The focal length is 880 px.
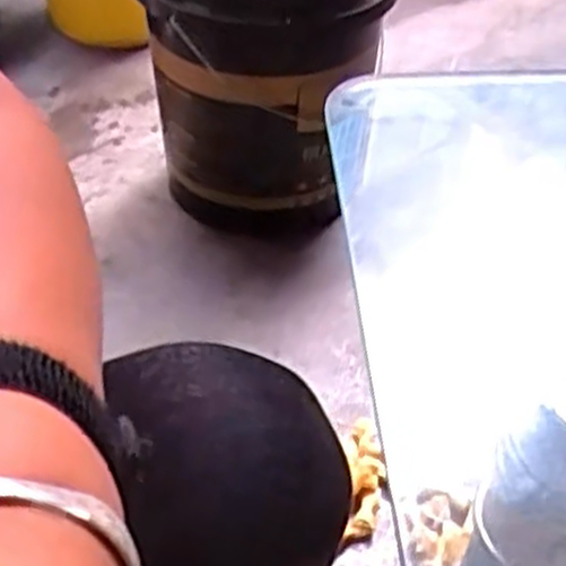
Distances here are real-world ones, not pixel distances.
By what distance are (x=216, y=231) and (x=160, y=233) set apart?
0.236 ft

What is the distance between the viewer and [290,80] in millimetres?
916

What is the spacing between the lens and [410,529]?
0.82 m

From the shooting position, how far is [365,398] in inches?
37.46

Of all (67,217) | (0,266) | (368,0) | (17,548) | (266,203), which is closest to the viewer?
(17,548)

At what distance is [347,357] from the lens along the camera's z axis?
98.8 centimetres

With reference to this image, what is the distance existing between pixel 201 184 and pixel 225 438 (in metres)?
0.70

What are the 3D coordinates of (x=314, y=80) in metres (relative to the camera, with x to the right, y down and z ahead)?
(0.033, -0.215, 0.928)

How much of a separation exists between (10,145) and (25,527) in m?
0.15

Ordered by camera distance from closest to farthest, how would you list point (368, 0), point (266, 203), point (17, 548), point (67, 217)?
point (17, 548)
point (67, 217)
point (368, 0)
point (266, 203)

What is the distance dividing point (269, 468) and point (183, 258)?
748mm

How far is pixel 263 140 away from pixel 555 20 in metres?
0.73

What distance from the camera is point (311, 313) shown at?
1.06 metres

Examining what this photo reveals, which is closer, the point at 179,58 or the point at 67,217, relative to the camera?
the point at 67,217

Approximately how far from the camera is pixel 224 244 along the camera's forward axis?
1.11m

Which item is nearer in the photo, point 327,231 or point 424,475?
point 424,475

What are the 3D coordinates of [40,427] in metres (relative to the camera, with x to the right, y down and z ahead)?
(-0.059, 0.035, 0.221)

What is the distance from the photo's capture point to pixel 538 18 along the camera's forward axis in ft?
4.78

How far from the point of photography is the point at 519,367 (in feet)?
2.44

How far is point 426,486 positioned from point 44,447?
25.63 inches

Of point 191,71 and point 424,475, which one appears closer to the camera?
point 424,475

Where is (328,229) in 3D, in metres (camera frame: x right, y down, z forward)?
(0.055, -0.064, 1.062)

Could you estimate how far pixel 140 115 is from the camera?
1.32 m
